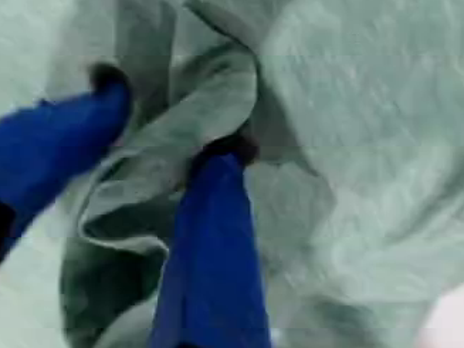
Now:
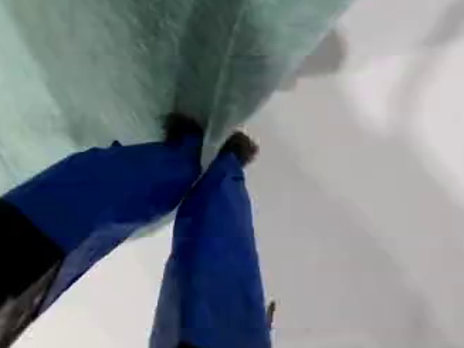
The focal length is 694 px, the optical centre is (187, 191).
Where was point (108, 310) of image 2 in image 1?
out of view
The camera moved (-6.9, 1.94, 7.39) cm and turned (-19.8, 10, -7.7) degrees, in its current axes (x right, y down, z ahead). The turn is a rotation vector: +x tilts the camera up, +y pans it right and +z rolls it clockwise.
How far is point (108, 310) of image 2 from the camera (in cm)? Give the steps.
Same point in image 1: out of view, so can't triangulate
Depth by eye ~ 23.8 cm
